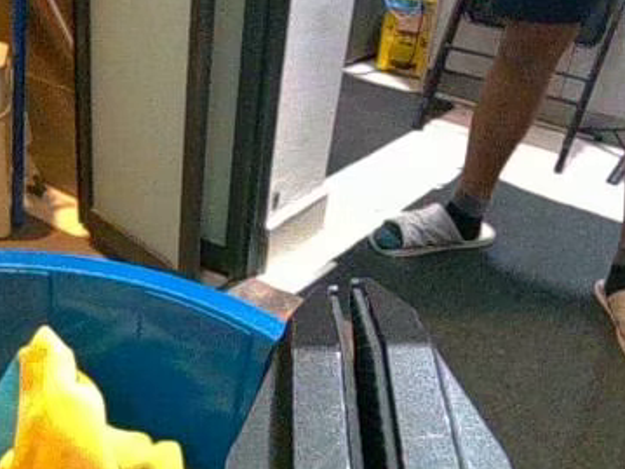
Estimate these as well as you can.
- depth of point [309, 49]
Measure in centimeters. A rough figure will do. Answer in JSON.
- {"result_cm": 114}
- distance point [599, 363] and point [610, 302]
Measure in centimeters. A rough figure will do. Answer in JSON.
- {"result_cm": 15}
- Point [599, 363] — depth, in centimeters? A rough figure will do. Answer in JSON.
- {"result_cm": 117}
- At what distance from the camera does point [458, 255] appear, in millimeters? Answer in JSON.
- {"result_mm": 1419}
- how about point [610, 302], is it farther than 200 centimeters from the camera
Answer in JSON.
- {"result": false}
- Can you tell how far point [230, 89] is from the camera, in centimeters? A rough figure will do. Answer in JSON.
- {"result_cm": 107}
